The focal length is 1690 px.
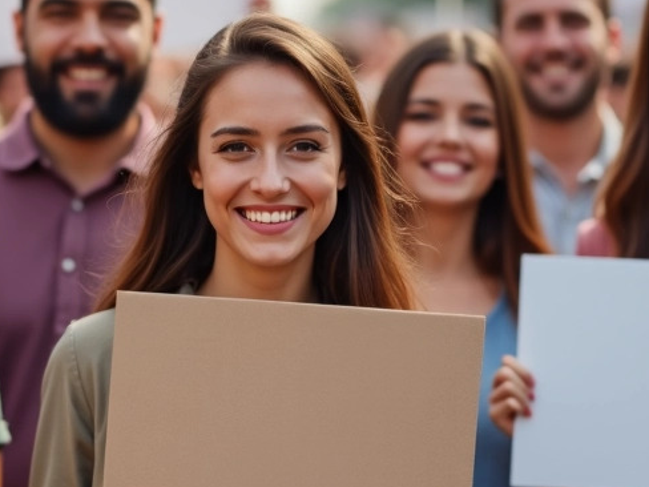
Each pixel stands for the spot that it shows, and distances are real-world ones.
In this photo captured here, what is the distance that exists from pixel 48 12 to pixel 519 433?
1937 mm

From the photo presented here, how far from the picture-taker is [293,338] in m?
3.23

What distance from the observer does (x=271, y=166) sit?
10.9 feet

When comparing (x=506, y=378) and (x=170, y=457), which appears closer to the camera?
(x=170, y=457)

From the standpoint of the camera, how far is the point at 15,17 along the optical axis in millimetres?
5204

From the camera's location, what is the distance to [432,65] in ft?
15.8

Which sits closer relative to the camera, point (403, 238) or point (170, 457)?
point (170, 457)

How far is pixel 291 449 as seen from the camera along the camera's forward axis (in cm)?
322

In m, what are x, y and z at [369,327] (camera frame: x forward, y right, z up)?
(3.23, 0.08, -0.16)

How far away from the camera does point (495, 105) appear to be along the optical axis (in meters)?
4.75

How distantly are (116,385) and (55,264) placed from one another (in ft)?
5.24

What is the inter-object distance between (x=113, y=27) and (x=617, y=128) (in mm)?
1965

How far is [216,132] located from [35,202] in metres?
1.59

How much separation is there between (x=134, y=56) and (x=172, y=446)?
201cm

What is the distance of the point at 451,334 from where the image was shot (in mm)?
3229

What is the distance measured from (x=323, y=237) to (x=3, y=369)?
1385 millimetres

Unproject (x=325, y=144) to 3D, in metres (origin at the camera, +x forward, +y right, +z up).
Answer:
(3.39, 0.00, 0.20)

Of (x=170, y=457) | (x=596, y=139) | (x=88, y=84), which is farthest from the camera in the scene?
(x=596, y=139)

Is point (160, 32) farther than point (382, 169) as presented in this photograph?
Yes

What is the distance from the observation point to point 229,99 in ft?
11.1

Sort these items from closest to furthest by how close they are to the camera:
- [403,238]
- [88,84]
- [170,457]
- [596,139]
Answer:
[170,457] → [403,238] → [88,84] → [596,139]

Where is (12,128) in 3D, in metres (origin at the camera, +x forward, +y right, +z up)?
(5.00, -0.93, 0.34)

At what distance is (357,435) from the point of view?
3.23m
